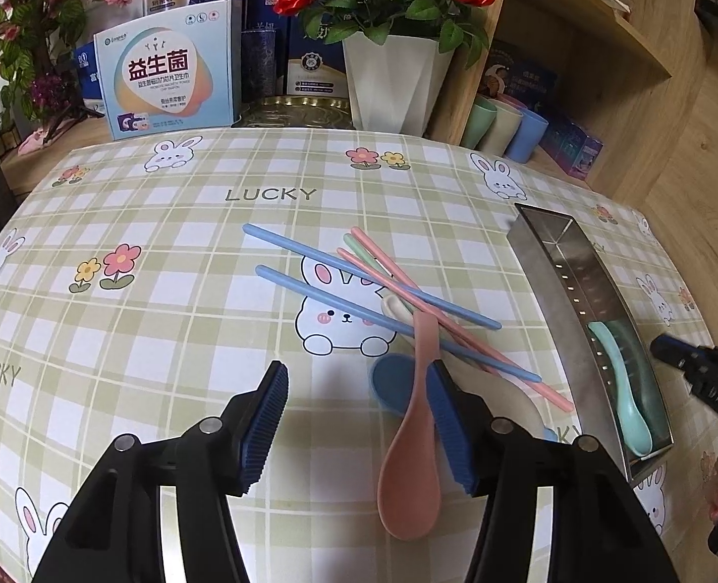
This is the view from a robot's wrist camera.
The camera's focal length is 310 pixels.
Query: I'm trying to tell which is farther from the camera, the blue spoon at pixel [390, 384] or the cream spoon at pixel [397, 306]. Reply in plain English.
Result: For the blue spoon at pixel [390, 384] versus the cream spoon at pixel [397, 306], the deeper object is the cream spoon.
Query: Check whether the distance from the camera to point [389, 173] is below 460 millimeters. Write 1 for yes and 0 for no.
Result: 1
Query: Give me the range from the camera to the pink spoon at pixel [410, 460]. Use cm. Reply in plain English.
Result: Measured from the camera, the pink spoon at pixel [410, 460] is 15.0 centimeters away.
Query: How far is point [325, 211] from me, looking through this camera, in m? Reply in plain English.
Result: Point [325, 211] appears at a camera distance of 0.289 meters.
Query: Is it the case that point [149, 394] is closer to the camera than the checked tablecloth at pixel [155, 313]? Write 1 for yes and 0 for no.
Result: 1
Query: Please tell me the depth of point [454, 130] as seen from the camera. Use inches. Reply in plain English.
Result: Point [454, 130] has a depth from the camera of 15.8 inches.
